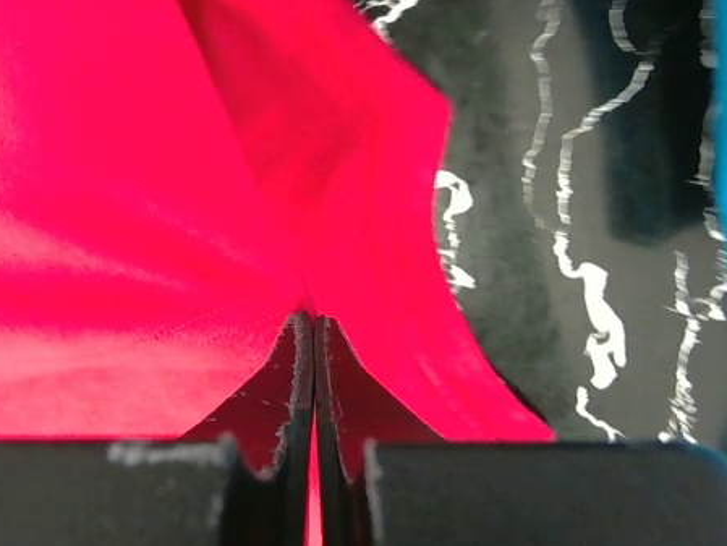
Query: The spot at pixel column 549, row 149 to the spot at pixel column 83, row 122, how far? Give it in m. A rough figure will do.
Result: approx 0.14 m
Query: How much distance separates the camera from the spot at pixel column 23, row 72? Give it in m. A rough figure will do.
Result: Roughly 0.16 m.
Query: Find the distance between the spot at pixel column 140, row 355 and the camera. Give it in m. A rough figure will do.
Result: Somewhere near 0.20 m.
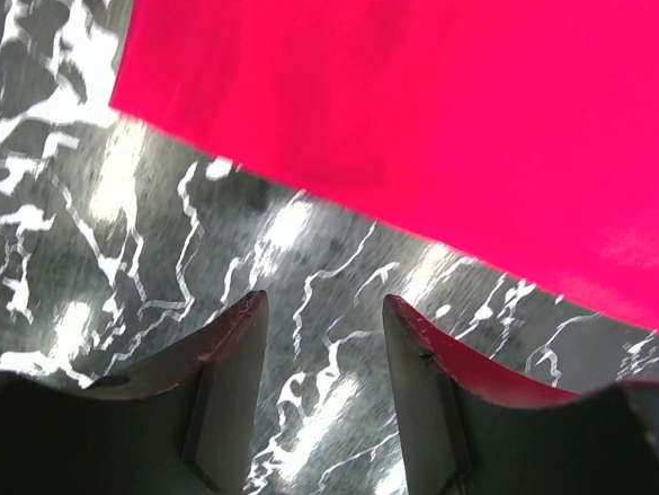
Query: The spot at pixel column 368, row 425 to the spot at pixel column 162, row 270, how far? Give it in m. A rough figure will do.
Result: approx 0.14 m
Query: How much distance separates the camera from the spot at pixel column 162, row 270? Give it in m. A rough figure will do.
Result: Roughly 0.19 m.
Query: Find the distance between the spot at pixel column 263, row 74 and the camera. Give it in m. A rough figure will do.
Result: Somewhere near 0.15 m.
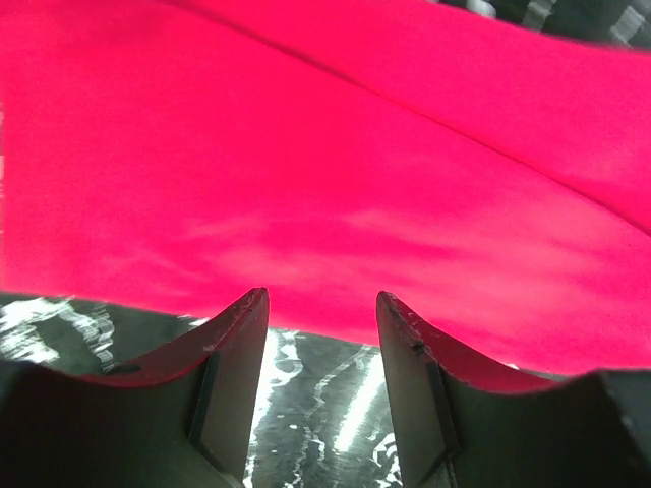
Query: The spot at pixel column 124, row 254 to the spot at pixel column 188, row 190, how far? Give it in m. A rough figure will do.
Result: approx 0.05 m
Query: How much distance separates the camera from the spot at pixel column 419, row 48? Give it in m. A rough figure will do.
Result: Roughly 0.17 m.
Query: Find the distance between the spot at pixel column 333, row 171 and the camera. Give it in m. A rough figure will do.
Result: Somewhere near 0.19 m.
